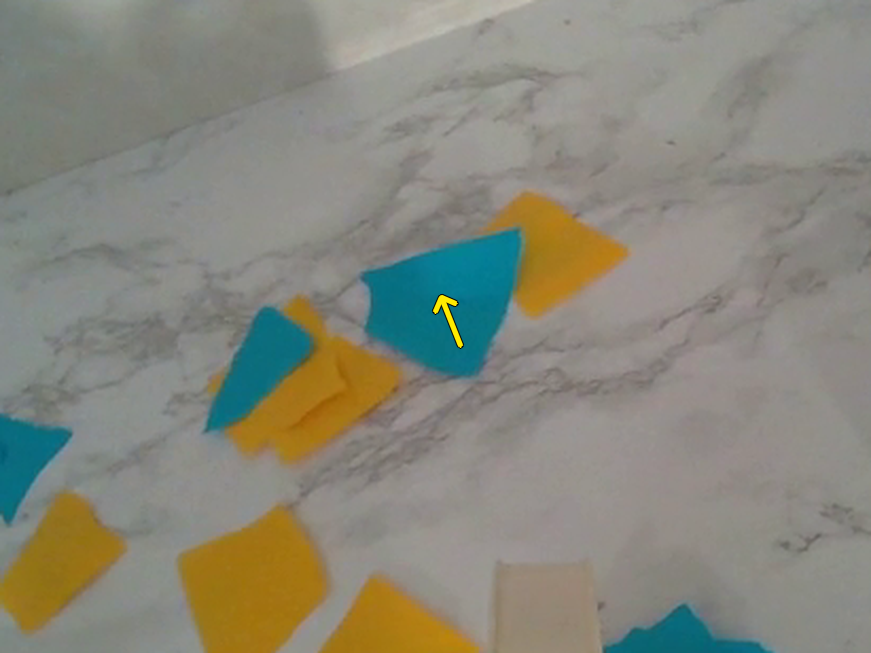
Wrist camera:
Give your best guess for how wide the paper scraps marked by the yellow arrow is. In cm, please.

6.6cm

